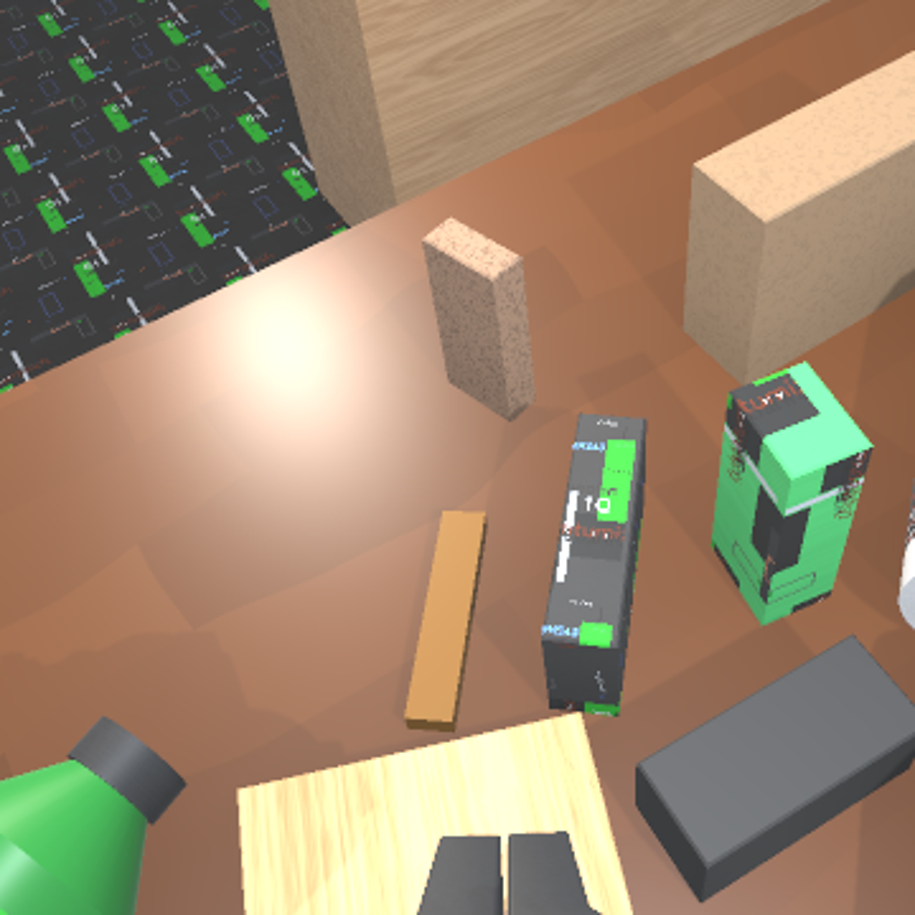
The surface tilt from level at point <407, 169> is 90°.
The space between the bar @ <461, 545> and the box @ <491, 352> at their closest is 4.4 cm.
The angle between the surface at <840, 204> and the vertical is 0°.
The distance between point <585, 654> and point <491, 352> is 11.9 cm.
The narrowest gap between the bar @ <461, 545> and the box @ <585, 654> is 2.7 cm.
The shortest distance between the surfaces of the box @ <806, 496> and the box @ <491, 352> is 8.6 cm.
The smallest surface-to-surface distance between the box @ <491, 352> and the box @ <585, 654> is 4.1 cm.
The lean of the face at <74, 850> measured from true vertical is 41°.
